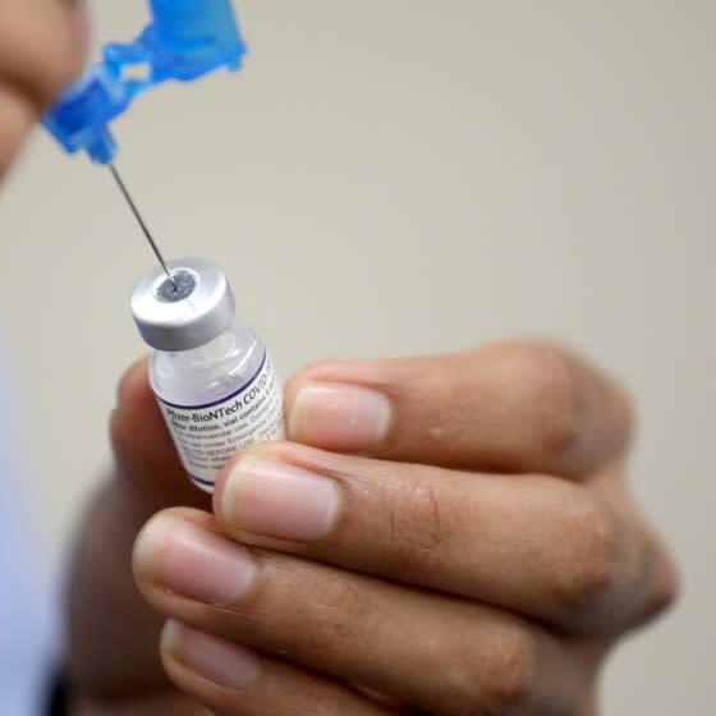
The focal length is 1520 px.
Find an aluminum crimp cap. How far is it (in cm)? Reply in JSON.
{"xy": [183, 304], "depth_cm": 19.6}
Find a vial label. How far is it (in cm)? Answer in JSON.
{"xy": [226, 425], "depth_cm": 20.2}
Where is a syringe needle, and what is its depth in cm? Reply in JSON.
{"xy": [141, 223], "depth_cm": 20.3}
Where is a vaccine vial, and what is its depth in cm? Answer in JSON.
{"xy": [205, 366], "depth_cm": 20.2}
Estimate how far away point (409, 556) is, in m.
0.212
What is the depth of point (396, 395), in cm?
22.4
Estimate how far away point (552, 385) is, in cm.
23.6
